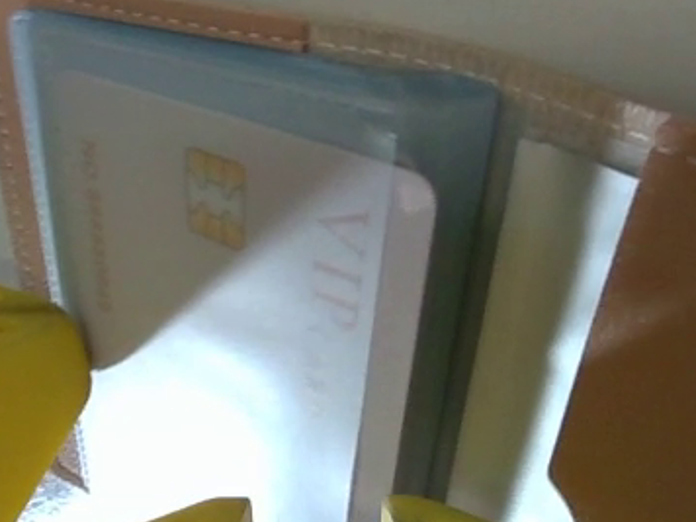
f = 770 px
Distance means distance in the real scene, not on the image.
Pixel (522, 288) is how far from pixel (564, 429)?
around 1.6 centimetres
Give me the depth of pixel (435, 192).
around 7.8 centimetres
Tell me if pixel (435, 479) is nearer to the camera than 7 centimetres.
no
